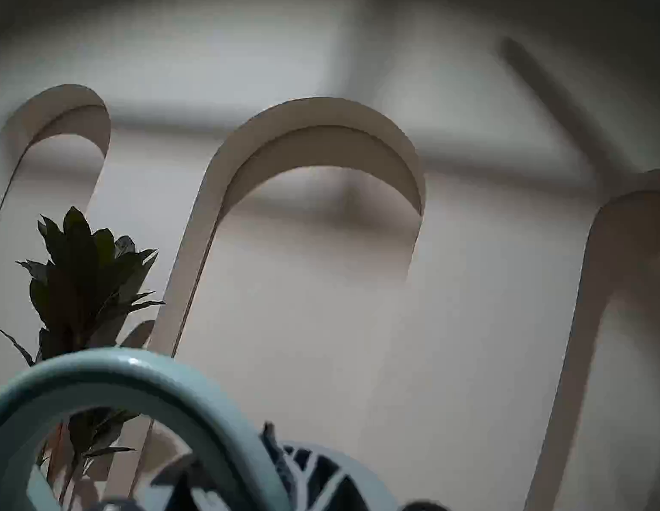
Question: Find the depth of the handle @ (x=142, y=383).
A: 3 cm B: 6 cm C: 9 cm D: 2 cm
Answer: C: 9 cm

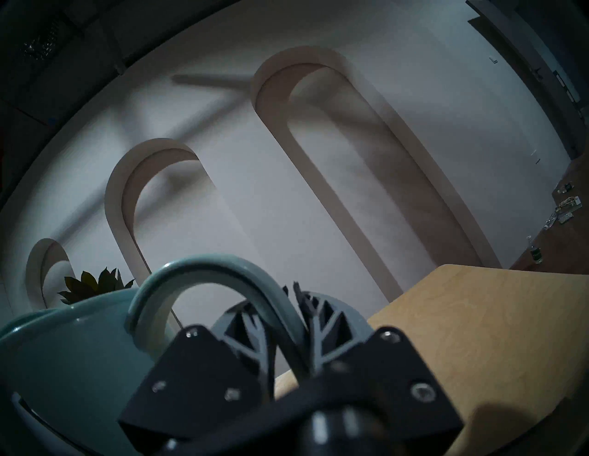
Question: Find the depth of pixel (x=392, y=189).
A: 90 cm B: 52 cm C: 271 cm D: 156 cm
Answer: D: 156 cm

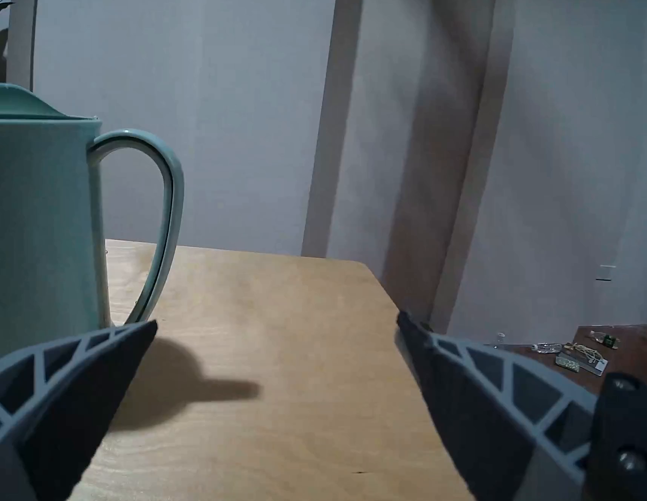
Question: Find the depth of the pale teal watering can @ (x=10, y=233).
A: 16 cm B: 108 cm C: 57 cm D: 31 cm
Answer: A: 16 cm

